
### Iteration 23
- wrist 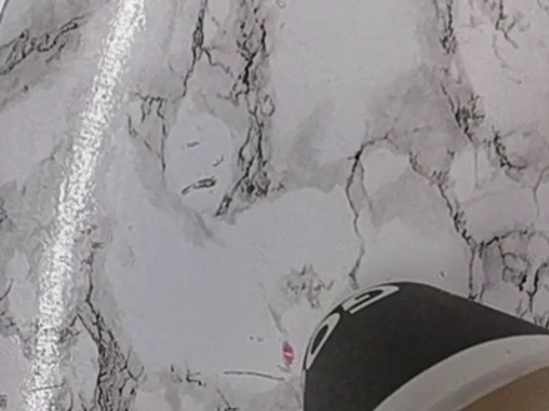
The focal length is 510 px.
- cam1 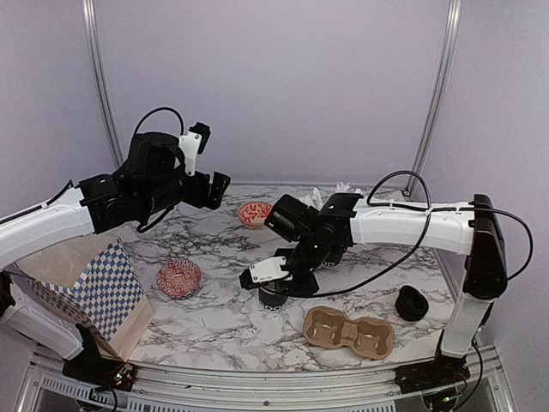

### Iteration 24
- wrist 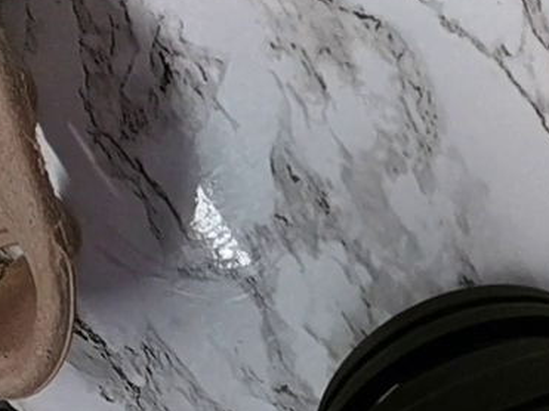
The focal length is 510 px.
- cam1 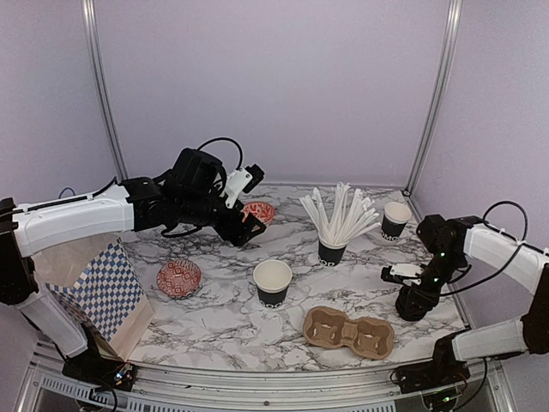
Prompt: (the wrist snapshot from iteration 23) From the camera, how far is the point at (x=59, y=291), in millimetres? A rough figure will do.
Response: 180 millimetres

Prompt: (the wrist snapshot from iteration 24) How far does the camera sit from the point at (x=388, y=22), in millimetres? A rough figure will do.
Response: 117 millimetres

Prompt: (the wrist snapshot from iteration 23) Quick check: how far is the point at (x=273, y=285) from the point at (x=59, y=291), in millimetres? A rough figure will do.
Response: 81 millimetres

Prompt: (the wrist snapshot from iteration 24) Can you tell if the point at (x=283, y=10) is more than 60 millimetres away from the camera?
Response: yes

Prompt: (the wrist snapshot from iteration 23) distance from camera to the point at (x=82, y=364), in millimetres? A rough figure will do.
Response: 181 millimetres

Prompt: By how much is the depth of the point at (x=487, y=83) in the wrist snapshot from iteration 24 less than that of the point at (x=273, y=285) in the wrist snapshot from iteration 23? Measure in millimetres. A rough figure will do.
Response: 69 millimetres

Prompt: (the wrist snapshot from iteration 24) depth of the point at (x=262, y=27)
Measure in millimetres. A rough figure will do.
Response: 122 millimetres

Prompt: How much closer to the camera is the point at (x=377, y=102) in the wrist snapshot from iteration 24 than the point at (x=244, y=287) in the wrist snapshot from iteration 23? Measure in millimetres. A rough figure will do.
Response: 62 millimetres

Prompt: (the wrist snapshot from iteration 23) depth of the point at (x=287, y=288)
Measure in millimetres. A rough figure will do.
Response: 185 millimetres

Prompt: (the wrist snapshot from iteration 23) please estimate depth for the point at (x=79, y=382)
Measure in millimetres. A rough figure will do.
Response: 180 millimetres

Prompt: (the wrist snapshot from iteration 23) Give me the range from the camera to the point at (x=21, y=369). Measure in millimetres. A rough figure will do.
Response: 179 millimetres

